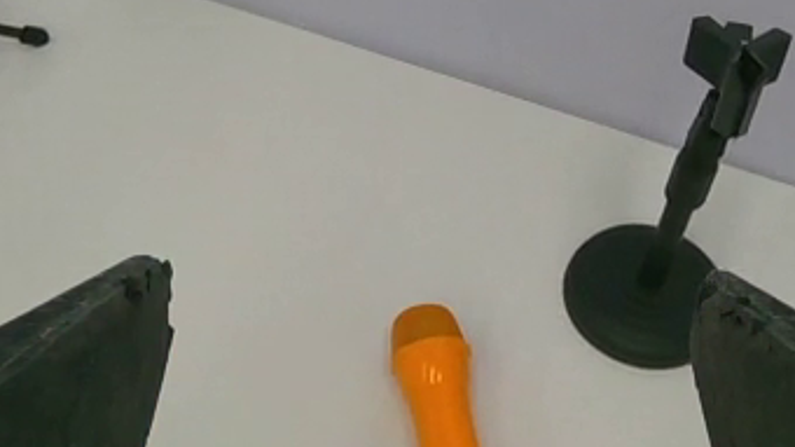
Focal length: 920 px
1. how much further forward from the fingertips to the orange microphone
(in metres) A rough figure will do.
About 0.18 m, forward only.
